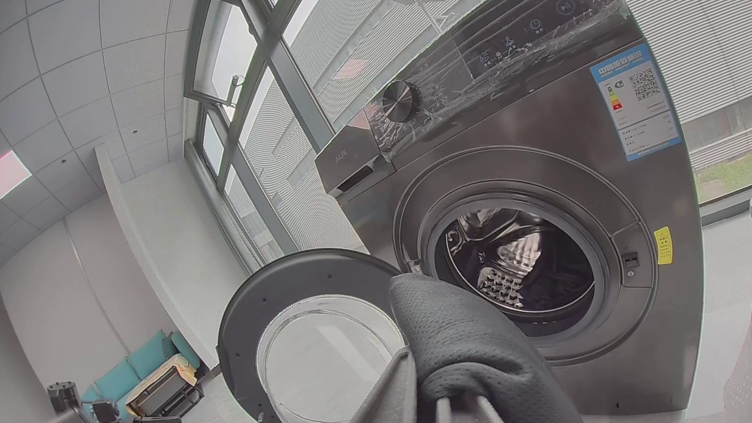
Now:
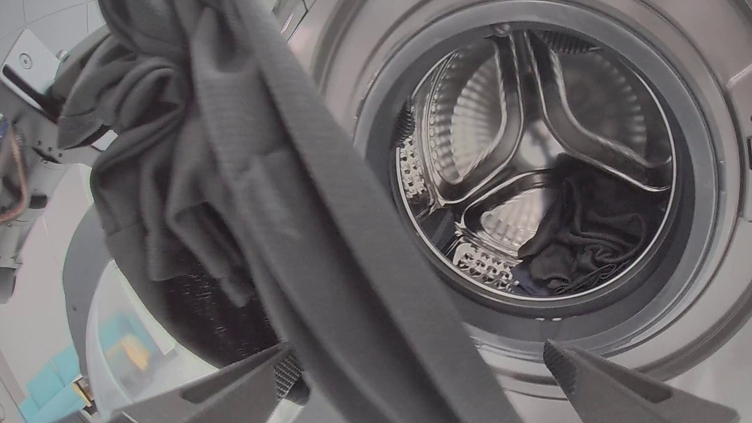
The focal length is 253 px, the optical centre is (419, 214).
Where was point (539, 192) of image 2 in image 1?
[536, 236]
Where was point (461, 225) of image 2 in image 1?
[483, 255]
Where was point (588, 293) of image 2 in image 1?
[560, 308]
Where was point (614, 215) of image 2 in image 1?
[576, 263]
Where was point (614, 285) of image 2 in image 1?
[573, 304]
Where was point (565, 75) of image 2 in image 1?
hidden
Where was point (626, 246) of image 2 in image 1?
[583, 281]
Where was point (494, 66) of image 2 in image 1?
hidden
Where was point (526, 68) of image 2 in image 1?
hidden
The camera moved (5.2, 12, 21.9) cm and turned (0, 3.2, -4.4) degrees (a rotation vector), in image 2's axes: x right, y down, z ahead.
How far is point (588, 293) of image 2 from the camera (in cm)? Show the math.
In image 1: (560, 308)
Lens distortion: too large to triangulate
Estimated depth: about 24.6 cm
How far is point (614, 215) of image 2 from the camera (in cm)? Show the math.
In image 1: (576, 263)
Lens distortion: too large to triangulate
Estimated depth: about 25.3 cm
